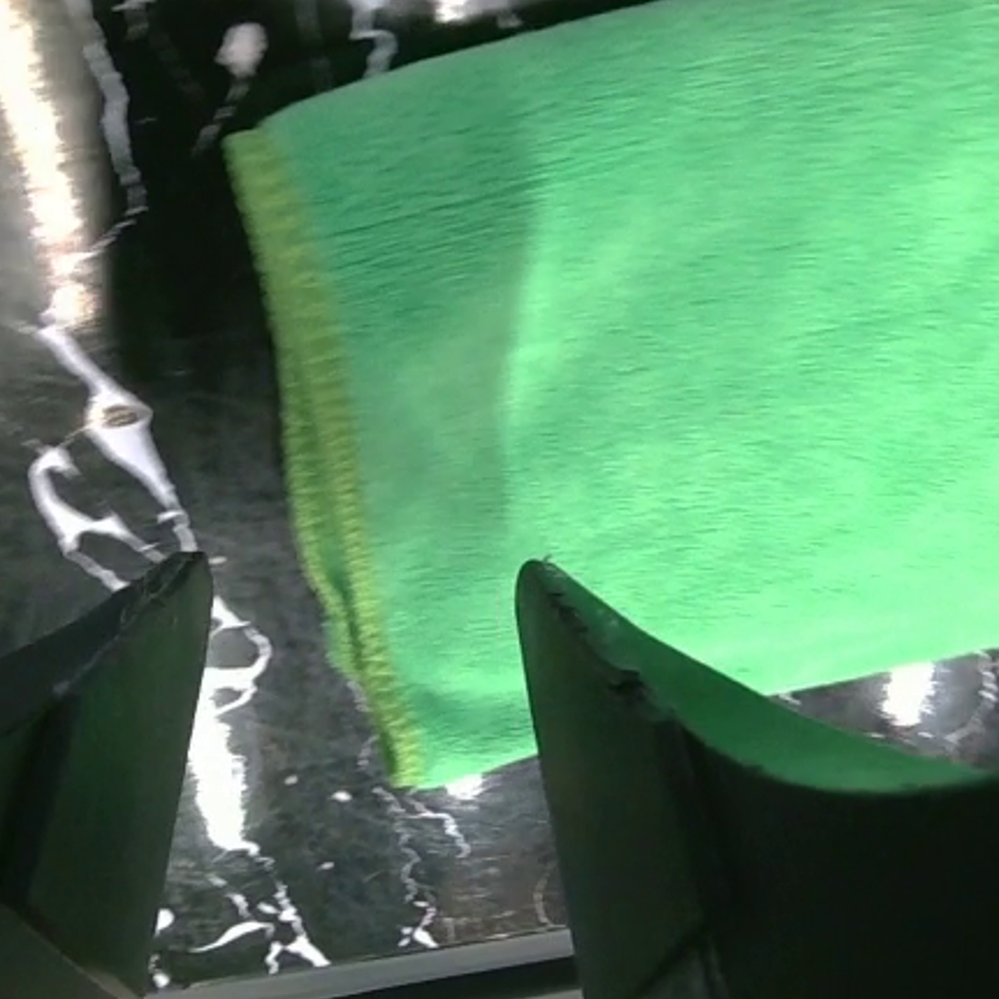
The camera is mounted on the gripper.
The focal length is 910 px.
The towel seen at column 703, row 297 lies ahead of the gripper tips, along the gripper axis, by 3 centimeters.
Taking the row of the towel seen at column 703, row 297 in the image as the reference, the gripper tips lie below it.
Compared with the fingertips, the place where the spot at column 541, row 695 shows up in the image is lower.
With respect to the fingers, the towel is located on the right.
